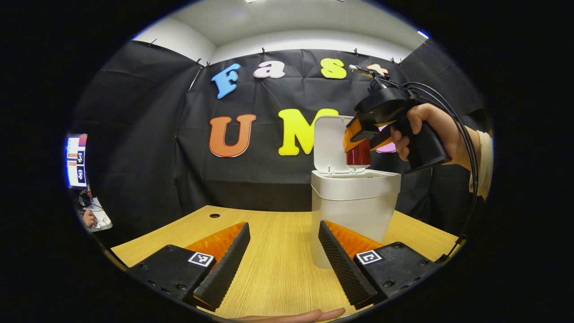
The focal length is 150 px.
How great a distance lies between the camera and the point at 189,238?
344mm

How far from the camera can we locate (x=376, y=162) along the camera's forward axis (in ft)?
2.312

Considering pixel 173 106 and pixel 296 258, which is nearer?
pixel 296 258

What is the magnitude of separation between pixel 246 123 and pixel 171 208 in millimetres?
772

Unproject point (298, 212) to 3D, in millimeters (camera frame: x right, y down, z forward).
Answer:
(64, 273, 677)

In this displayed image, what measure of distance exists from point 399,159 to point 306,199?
631 mm

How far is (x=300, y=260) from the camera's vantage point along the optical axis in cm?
30.6

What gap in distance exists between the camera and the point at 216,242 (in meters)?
0.093

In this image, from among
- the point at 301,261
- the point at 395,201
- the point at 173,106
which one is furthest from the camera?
the point at 173,106

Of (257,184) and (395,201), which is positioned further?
(257,184)

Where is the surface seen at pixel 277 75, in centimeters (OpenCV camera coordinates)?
(-5.3, -67.3, 78.3)

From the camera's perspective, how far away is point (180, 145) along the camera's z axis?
720 mm

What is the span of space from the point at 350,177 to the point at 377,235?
209 millimetres

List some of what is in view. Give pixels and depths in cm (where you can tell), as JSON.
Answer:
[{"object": "can", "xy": [357, 157]}, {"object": "light wooden tabletop", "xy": [277, 269], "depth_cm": 26.7}, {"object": "bin", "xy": [352, 211], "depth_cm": 22.4}, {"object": "upright lid", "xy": [329, 143], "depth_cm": 40.1}]

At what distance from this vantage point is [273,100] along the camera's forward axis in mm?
776

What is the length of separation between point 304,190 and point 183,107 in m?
0.998

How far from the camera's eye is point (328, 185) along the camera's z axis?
236 millimetres

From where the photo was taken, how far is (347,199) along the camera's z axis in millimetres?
224
